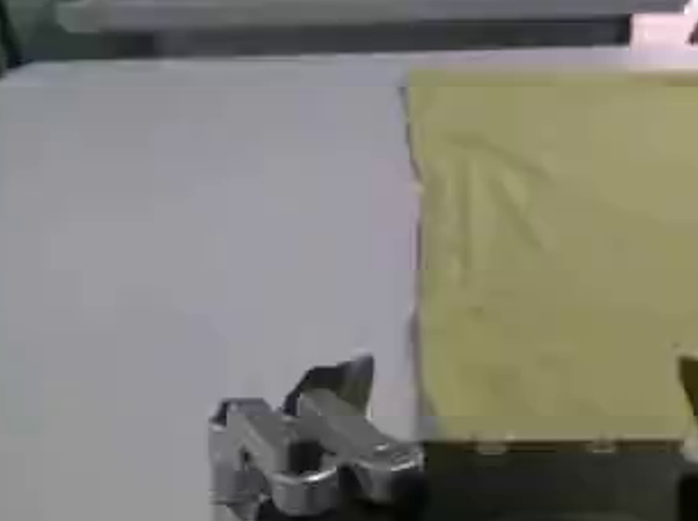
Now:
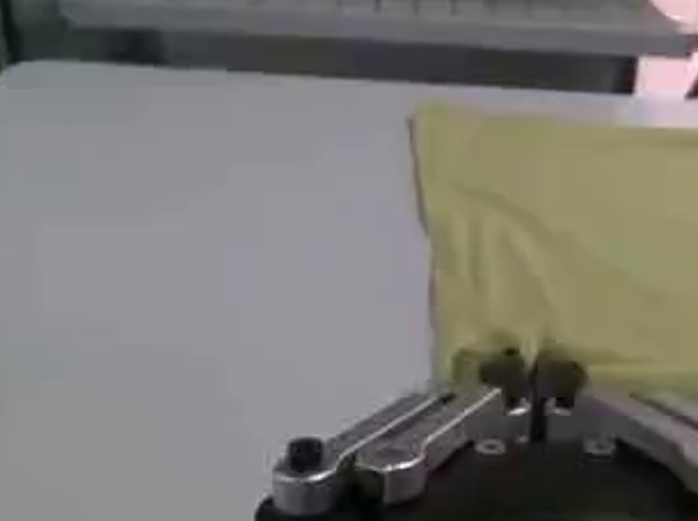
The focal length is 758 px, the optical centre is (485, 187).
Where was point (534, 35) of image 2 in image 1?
[525, 2]
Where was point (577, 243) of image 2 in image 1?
[576, 186]
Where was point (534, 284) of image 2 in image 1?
[536, 226]
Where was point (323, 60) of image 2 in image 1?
[320, 48]
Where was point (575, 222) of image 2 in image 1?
[573, 168]
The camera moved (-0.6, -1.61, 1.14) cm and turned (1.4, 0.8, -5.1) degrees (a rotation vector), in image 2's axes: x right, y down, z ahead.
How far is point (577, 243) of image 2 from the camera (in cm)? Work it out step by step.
In image 1: (576, 186)
Lens distortion: small
With the camera's turn undone = (576, 186) rotated by (-1.4, -0.8, 5.1) degrees = (564, 212)
Parallax in y = 212 - 243 = -31 px
Pixels from centre = 212 - 187 = 25 px
Depth = (focal length * move down - pixels from centre * move ahead) / parallax = (758 * (-1.61) - 25 * 1.14) / (-31) = (-1220.38 - 28.5) / (-31) = -1248.88 / (-31) = 40.3 cm
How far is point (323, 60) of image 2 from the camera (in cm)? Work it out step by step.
In image 1: (320, 48)
Lens distortion: small
With the camera's turn undone = (320, 48) rotated by (-1.4, -0.8, 5.1) degrees = (322, 52)
Parallax in y = 52 - 60 = -8 px, too small to triangulate
Estimated depth: about 142.0 cm
